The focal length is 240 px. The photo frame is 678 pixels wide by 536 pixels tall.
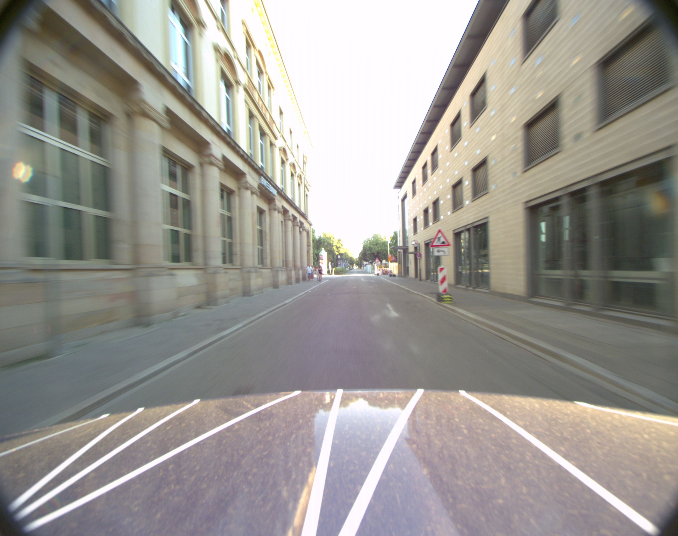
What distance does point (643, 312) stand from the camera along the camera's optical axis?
500 centimetres

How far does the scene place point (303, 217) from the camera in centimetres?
2543

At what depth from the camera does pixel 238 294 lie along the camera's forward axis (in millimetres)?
11755

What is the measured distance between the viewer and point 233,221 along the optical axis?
12.0 metres

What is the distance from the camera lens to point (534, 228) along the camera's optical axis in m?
7.86

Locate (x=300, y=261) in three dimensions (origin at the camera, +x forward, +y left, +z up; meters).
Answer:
(23.50, 3.96, 0.89)

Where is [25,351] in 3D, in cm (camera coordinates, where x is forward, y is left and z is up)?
(389, 515, -132)

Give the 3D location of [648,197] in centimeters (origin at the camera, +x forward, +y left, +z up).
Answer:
(613, -793, 188)

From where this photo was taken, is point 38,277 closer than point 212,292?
Yes

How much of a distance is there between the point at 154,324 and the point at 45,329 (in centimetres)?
250

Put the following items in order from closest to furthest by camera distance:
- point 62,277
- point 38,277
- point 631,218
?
point 38,277, point 62,277, point 631,218

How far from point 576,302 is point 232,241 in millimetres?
13331

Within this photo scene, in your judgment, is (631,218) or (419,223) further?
(419,223)

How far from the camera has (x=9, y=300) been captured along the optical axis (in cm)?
372

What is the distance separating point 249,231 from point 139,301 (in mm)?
6875

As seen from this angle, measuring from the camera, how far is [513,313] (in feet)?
23.9

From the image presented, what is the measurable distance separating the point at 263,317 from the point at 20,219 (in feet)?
18.5

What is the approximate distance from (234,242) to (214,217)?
8.71 feet

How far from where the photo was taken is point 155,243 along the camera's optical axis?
6610 mm

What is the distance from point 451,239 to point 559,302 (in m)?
7.04

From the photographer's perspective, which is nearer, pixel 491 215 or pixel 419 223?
pixel 491 215

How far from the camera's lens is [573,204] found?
6450 millimetres

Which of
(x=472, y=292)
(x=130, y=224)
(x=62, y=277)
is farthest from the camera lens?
(x=472, y=292)
